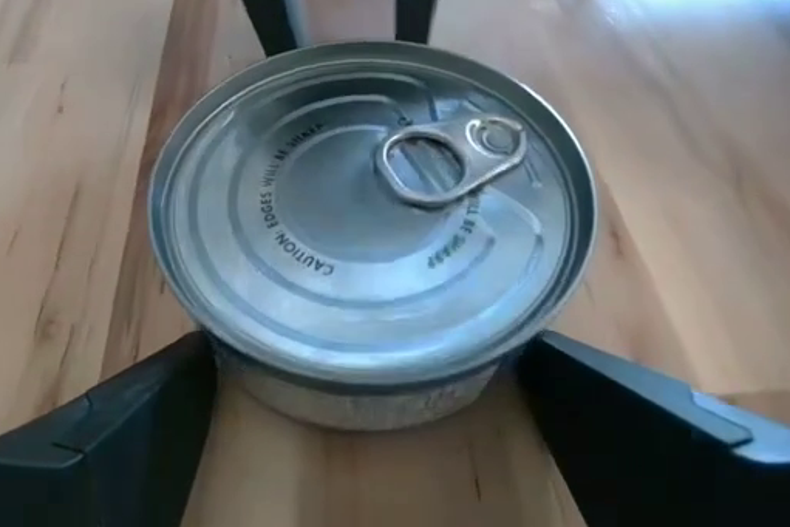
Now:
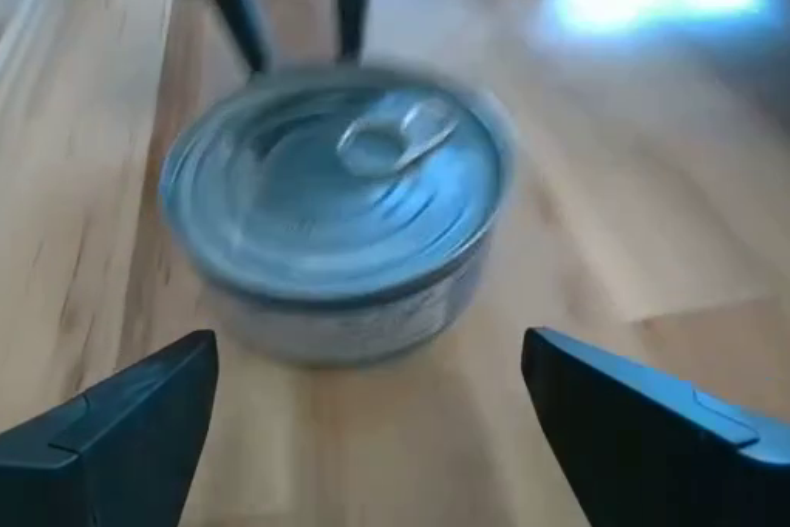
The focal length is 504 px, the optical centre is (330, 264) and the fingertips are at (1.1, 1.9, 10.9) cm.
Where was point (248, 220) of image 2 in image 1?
[256, 244]
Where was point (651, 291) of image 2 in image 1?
[737, 362]
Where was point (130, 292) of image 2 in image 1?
[118, 302]
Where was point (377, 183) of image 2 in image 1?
[426, 212]
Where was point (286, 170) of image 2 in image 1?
[311, 180]
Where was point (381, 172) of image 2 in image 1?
[430, 199]
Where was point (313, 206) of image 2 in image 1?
[340, 235]
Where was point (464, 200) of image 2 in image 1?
[533, 250]
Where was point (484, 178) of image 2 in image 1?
[559, 226]
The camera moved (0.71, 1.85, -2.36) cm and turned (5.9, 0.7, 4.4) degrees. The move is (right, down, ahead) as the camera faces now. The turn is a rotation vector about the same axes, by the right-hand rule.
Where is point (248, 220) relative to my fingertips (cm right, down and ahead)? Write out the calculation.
In image 1: (256, 244)
Lens distortion: small
Without the rotation = (256, 244) rotated by (-5.9, -0.7, -4.4) degrees = (250, 302)
Parallax in y = 302 − 220 = 82 px
Pixels from centre = 302 − 264 = 38 px
Depth = (focal length × move down − pixels from centre × move ahead) ÷ parallax = (504 × 1.85 − 38 × (-2.36)) ÷ 82 = (932.4 − (-89.68)) ÷ 82 = 1022.08 ÷ 82 = 12.5 cm
Right of the camera = (x − centre x) × depth ÷ focal length = (248 − 330) × 12.5 ÷ 504 = -2.0 cm
Down from the camera = (y − centre y) × depth ÷ focal length = (220 − 264) × 12.5 ÷ 504 = -1.1 cm
From the fingertips = (right, down, depth) − fingertips = (-2.0, -1.1, 12.5) − (1.1, 1.9, 10.9) = (-3.1, -3.0, 1.6) cm
If I closed now, would that point be between the fingertips? no
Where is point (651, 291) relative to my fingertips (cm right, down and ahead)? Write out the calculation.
In image 1: (737, 362)
Lens distortion: small
Without the rotation = (737, 362) rotated by (-5.9, -0.7, -4.4) degrees = (744, 384)
Parallax in x = 744 − 651 = 93 px
Pixels from centre = 744 − 330 = 414 px
Depth = (focal length × move right − pixels from centre × move ahead) ÷ parallax = (504 × 0.71 − 414 × (-2.36)) ÷ 93 = (357.84 − (-977.04)) ÷ 93 = 1334.88 ÷ 93 = 14.4 cm
Right of the camera = (x − centre x) × depth ÷ focal length = (651 − 330) × 14.4 ÷ 504 = 9.2 cm
Down from the camera = (y − centre y) × depth ÷ focal length = (291 − 264) × 14.4 ÷ 504 = 0.8 cm
From the fingertips = (right, down, depth) − fingertips = (9.2, 0.8, 14.4) − (1.1, 1.9, 10.9) = (8.1, -1.1, 3.5) cm
If I closed now, would that point be between the fingertips? no
